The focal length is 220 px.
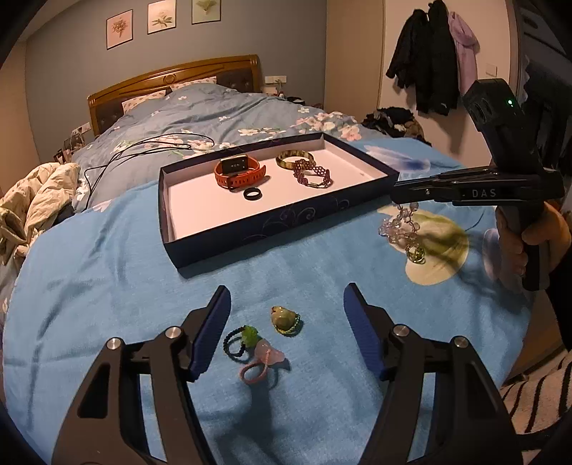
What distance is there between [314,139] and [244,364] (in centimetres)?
37.8

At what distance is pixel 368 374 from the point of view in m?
0.12

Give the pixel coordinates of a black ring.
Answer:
(252, 194)

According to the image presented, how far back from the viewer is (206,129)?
2.947 feet

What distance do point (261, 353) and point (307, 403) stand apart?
4.5 centimetres

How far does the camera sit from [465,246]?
20.3 centimetres

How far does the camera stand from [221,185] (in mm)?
291

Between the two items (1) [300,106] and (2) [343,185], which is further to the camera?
(1) [300,106]

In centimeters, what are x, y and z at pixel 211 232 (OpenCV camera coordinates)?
(-6.5, 0.1, 18.1)

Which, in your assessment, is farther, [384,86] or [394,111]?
[384,86]

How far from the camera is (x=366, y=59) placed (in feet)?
5.06

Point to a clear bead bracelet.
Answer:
(402,229)

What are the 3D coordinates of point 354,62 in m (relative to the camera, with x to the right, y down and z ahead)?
(0.688, -1.730, 1.692)

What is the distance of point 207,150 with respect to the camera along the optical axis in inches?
25.41

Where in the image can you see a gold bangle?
(295, 158)

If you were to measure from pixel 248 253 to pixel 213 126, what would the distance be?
3.112 ft

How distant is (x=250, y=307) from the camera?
0.16 meters

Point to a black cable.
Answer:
(143, 150)

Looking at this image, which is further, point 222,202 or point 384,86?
point 384,86

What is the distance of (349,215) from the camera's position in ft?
0.80

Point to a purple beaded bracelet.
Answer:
(313, 175)

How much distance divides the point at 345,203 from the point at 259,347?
18.0cm

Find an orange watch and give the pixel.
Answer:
[238,172]
